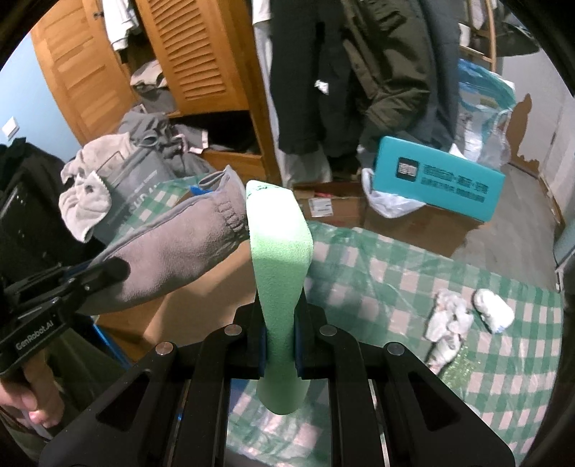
How far back from the lens is the spot at x=165, y=356?
Answer:
Its depth is about 6 cm.
What's the spatial distance between the spot at x=165, y=356 and the spot at x=286, y=55?
Answer:
Estimated: 60 cm.
ok so the spot at x=261, y=414 and the spot at x=210, y=310, which one is further away from the camera in this shot
Answer:
Farther: the spot at x=210, y=310
quick check: the spot at x=231, y=247 or the spot at x=285, y=213 closer to cam?
Answer:
Going with the spot at x=285, y=213.
Would you say the spot at x=184, y=327 or the spot at x=286, y=55 is farther from the camera?
Answer:
I think the spot at x=286, y=55.
